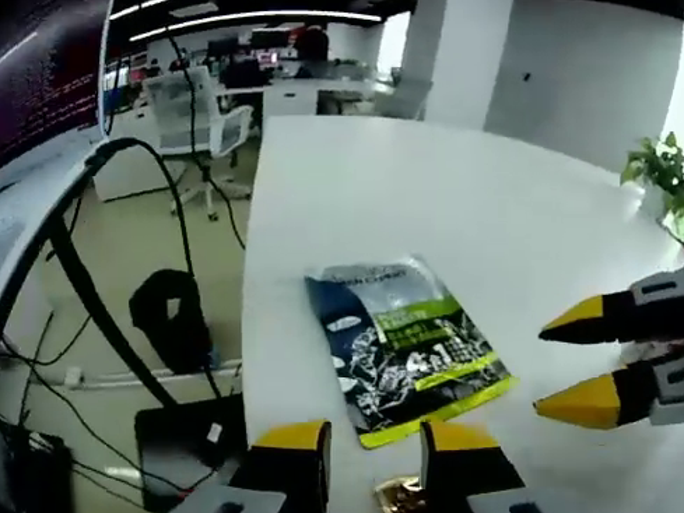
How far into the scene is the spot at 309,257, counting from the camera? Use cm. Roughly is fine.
28 centimeters
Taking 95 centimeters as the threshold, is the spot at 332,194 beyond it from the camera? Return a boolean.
False
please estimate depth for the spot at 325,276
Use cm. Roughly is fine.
25 centimeters
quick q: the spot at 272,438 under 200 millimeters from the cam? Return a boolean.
True
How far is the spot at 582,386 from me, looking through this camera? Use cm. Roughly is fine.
10 centimeters
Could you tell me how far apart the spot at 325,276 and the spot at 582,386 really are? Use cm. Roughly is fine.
21 centimeters
